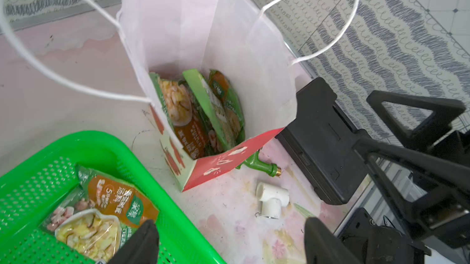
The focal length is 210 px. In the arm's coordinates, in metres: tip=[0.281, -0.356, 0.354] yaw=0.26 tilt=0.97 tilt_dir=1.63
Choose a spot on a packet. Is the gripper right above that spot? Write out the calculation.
Packet: at (219, 83)
Spot straight below the gripper: (185, 227)
Error right in the image ≈ 0.042 m
Error up in the image ≈ 0.227 m
Image right, in the arm's axes = (cos(yaw), sin(yaw)) = (cos(0.26), sin(0.26)) = (0.966, 0.257)
Image up, in the arm's axes = (-sin(yaw), cos(yaw)) = (-0.257, 0.966)
Move = error right × image right + error up × image up = 0.042 × (0.966, 0.257) + 0.227 × (-0.257, 0.966) = (-0.018, 0.230) m
New position = tip + move = (0.281, -0.356) + (-0.018, 0.230) = (0.263, -0.126) m
Length of the move = √((-0.018)² + 0.230²) = 0.231 m
Lined up (within 0.02 m)? 0.231 ≥ 0.02, so no
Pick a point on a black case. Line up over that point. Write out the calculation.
Black case: at (320, 137)
Spot straight below the gripper: (185, 227)
Error right in the image ≈ 0.283 m
Error up in the image ≈ 0.165 m
Image right, in the arm's axes = (cos(yaw), sin(yaw)) = (cos(0.26), sin(0.26)) = (0.966, 0.257)
Image up, in the arm's axes = (-sin(yaw), cos(yaw)) = (-0.257, 0.966)
Move = error right × image right + error up × image up = 0.283 × (0.966, 0.257) + 0.165 × (-0.257, 0.966) = (0.231, 0.232) m
New position = tip + move = (0.281, -0.356) + (0.231, 0.232) = (0.512, -0.124) m
Length of the move = √(0.231² + 0.232²) = 0.327 m
Lined up to begin with (within 0.02 m)? 0.327 ≥ 0.02, so no
